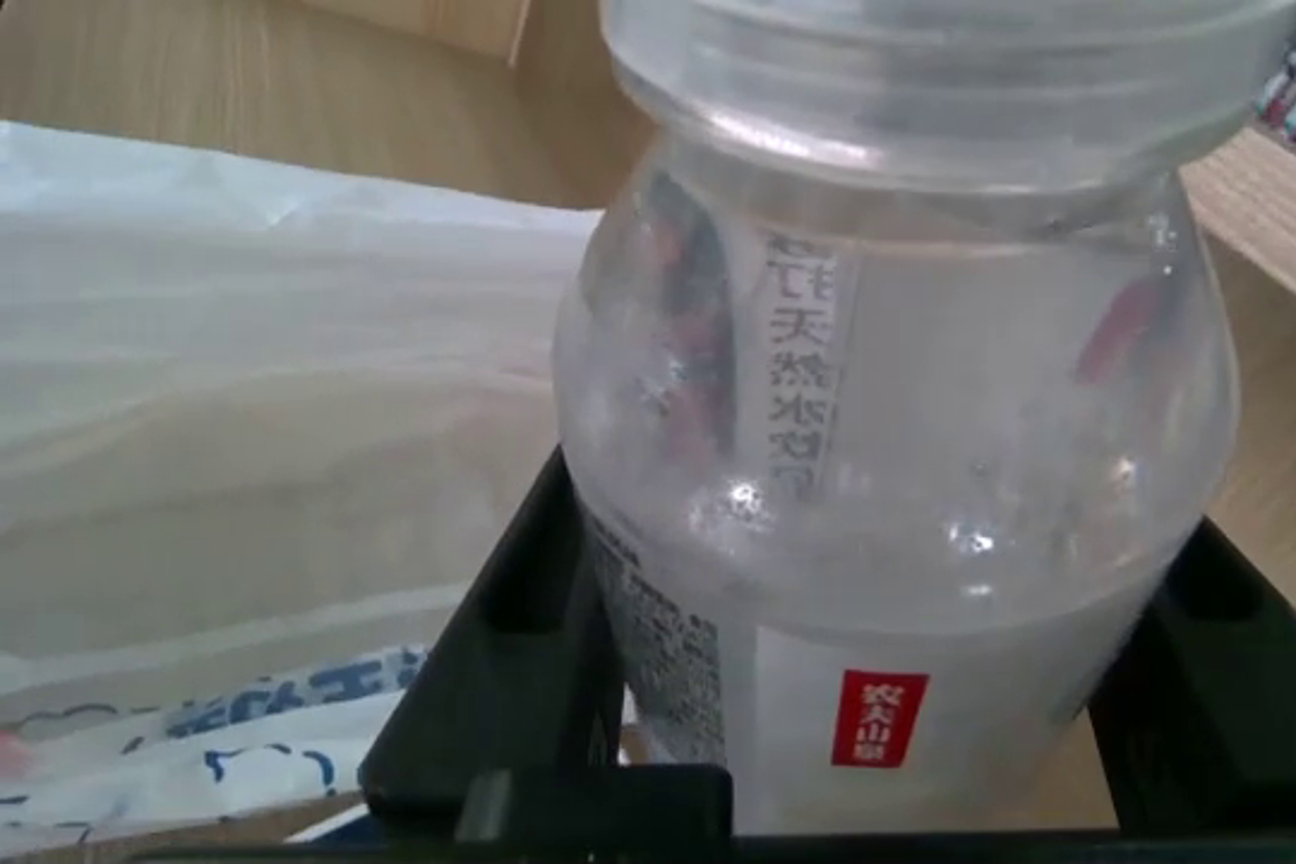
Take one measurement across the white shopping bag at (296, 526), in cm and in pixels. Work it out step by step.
Actual size: about 17.3 cm
Edge pixels: (296, 169), (296, 798)
Size in pixels = 798 - 169 = 629 px
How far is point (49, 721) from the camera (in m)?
0.227
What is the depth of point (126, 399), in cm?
27.2
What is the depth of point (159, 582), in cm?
26.6
